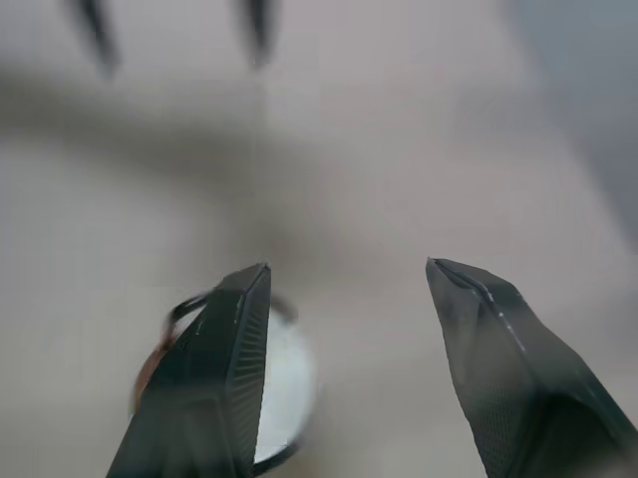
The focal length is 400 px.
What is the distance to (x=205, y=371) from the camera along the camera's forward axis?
0.203 feet

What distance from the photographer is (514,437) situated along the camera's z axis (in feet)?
0.210

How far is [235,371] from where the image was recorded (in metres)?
0.065

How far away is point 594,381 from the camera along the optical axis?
6.0 cm

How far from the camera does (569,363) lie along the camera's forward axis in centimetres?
6.1

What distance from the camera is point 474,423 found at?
0.248 ft

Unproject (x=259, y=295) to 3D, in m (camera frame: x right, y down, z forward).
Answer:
(-0.012, 0.012, 0.085)

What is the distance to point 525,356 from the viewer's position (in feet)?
0.204

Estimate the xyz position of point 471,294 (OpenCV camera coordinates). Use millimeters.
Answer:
(31, 11, 77)

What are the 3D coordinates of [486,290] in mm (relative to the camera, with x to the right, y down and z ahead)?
(33, 10, 74)

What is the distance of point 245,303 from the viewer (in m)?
0.075

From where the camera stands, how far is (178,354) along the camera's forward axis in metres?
0.066
